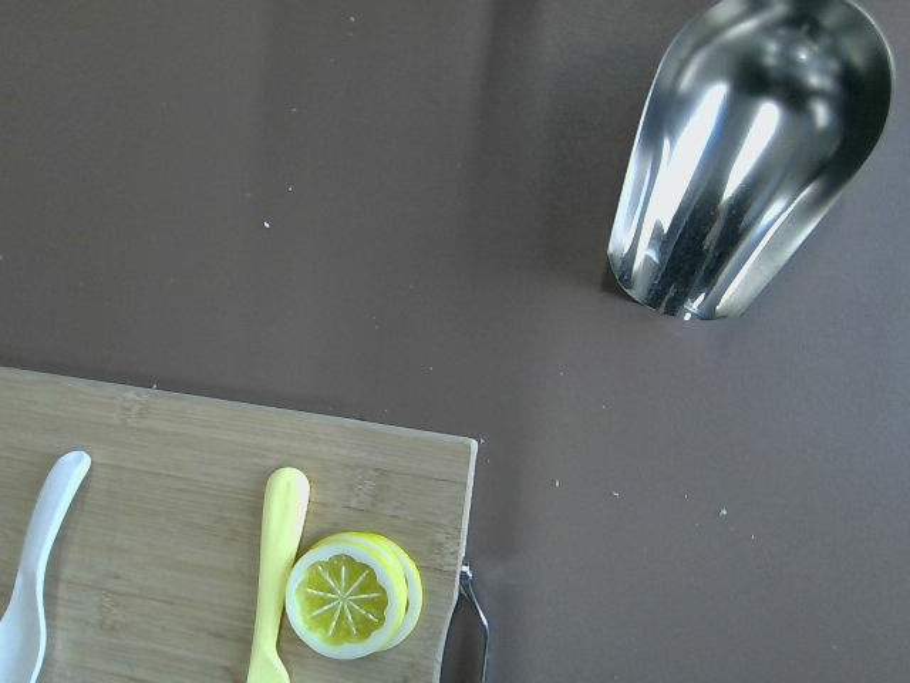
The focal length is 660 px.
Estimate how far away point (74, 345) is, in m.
0.377
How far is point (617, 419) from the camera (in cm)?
33.0
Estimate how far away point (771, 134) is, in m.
0.297
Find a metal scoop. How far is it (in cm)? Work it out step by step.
Pixel: (769, 100)
Edge pixels: (640, 123), (846, 182)
Size in pixels = √((846 − 640)² + (182 − 123)²) = 214 px
Physical size ≈ 9.2 cm
Distance from the camera = focal length × physical size / size in pixels = 660 × 9.2 / 214 = 28.4 cm
